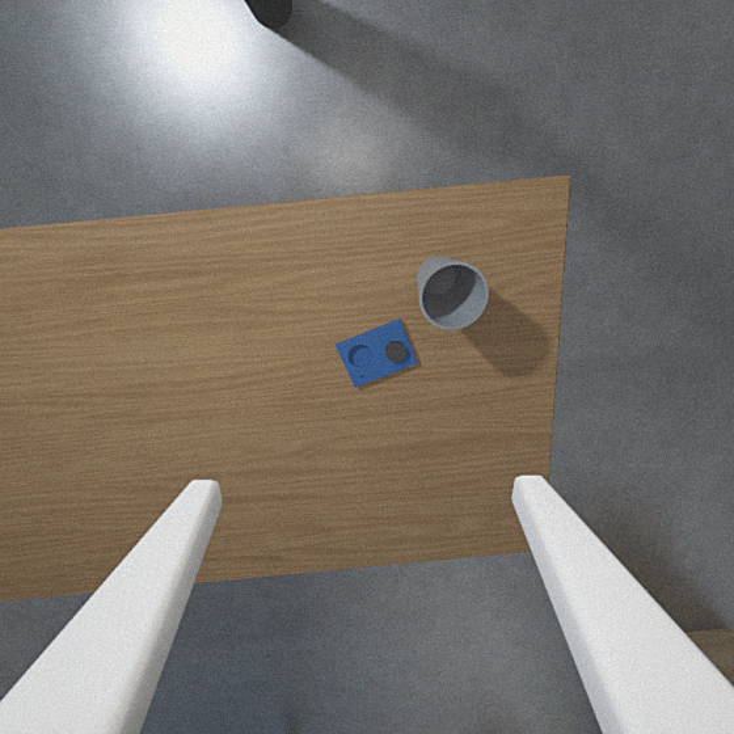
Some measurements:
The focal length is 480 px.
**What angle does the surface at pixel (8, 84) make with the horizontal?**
0 deg

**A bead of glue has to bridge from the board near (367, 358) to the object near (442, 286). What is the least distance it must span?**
4 cm

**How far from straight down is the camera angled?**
23 deg

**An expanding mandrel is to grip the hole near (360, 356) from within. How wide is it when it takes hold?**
3 cm

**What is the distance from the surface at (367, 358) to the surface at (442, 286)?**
13 cm

